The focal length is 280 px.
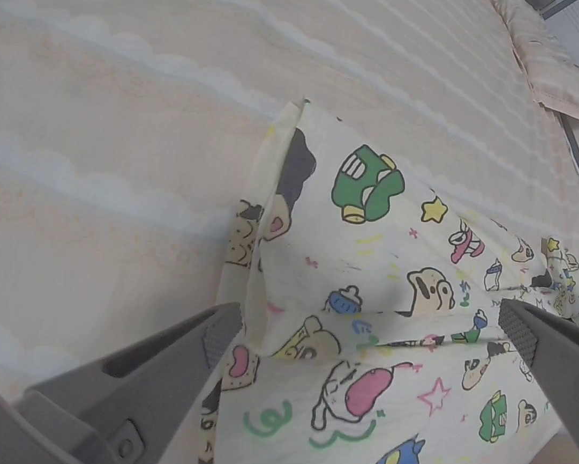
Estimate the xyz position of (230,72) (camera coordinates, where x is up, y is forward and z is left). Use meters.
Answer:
(0.093, 0.153, 0.040)

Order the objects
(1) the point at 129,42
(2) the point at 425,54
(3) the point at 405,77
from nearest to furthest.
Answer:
(1) the point at 129,42, (3) the point at 405,77, (2) the point at 425,54

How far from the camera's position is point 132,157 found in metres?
0.127

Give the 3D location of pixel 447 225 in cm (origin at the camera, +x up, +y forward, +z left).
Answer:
(0.2, 18.3, -11.5)

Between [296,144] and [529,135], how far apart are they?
530 mm

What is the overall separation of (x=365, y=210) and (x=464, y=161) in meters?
0.171

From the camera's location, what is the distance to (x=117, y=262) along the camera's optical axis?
11.9 cm

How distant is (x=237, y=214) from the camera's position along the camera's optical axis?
14.4 centimetres

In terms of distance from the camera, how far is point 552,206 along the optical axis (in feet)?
1.163

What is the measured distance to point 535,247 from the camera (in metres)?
0.290

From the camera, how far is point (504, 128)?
0.321 meters

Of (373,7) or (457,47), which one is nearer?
(373,7)

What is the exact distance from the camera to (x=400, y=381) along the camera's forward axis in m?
0.143

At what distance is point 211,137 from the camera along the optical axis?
0.144 m

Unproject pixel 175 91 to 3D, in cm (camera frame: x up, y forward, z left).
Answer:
(7.1, 13.8, 6.5)

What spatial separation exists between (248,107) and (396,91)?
14.6 cm

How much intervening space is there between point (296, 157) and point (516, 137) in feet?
1.422

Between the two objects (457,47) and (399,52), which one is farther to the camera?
(457,47)

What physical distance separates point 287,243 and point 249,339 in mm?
48

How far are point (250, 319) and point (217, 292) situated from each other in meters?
0.020

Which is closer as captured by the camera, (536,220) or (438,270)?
(438,270)

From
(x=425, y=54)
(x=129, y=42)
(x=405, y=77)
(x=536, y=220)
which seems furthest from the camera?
(x=536, y=220)

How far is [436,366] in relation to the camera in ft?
0.494
